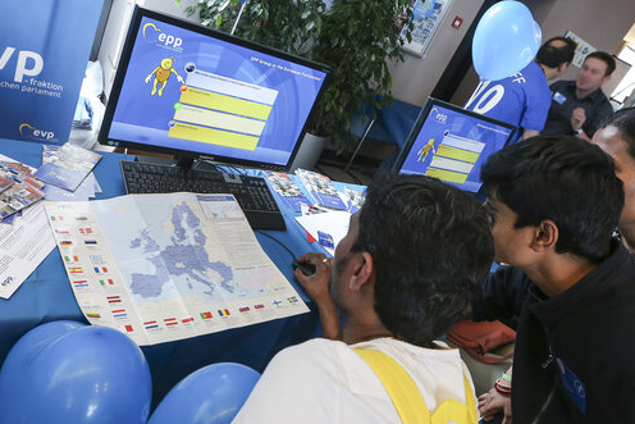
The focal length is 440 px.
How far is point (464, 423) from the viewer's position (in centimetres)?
73

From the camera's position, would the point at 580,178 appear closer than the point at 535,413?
Yes

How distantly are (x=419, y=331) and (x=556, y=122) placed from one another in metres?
3.76

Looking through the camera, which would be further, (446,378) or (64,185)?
(64,185)

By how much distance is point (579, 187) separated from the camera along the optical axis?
41.1 inches

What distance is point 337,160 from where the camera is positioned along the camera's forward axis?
449 centimetres

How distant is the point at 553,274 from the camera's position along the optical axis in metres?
1.19

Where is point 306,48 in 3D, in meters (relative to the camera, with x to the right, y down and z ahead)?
(-0.09, -1.24, 3.23)

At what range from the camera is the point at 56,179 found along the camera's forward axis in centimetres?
111

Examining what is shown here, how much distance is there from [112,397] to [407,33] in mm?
3272

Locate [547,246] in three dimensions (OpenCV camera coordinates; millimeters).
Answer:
(528, 74, 1108)

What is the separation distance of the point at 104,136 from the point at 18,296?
1.68 feet

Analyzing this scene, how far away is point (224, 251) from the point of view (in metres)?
1.17

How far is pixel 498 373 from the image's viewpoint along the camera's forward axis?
6.30 ft

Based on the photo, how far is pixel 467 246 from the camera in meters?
0.85

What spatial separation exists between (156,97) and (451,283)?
0.88 meters

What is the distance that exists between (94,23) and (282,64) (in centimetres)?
87

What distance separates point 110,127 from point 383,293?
2.77ft

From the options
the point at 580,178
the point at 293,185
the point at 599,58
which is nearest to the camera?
the point at 580,178

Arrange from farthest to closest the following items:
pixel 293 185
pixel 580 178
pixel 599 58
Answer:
pixel 599 58
pixel 293 185
pixel 580 178

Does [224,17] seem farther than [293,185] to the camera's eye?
Yes

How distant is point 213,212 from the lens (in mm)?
1267

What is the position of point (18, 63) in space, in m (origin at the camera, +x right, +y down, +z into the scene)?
(-1.14, -0.56, 1.52)
